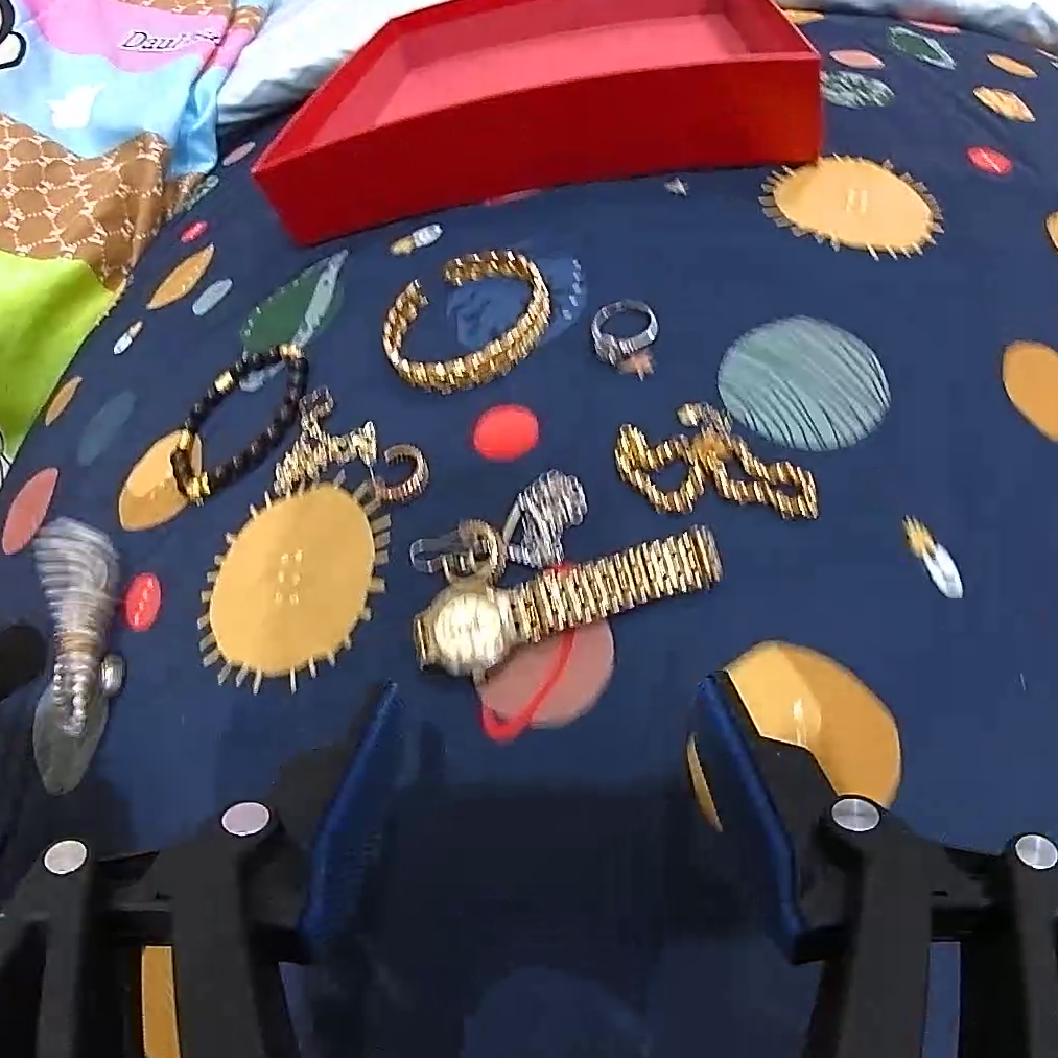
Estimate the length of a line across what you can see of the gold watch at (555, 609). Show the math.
True size ≈ 7.7 cm
Edge pixels: (415, 641), (721, 573)
Size in pixels = √((721 - 415)² + (641 - 573)²) = 313 px
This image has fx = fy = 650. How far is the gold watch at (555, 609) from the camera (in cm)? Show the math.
Distance from the camera = focal length × true size / size in pixels = 650 × 7.7 / 313 = 16.0 cm
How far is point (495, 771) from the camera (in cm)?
14.2
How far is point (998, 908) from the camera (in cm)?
5.4
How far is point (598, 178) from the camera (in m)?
0.237
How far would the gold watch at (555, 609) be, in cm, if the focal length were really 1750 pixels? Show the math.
Distance from the camera = focal length × true size / size in pixels = 1750 × 7.7 / 313 = 43.1 cm
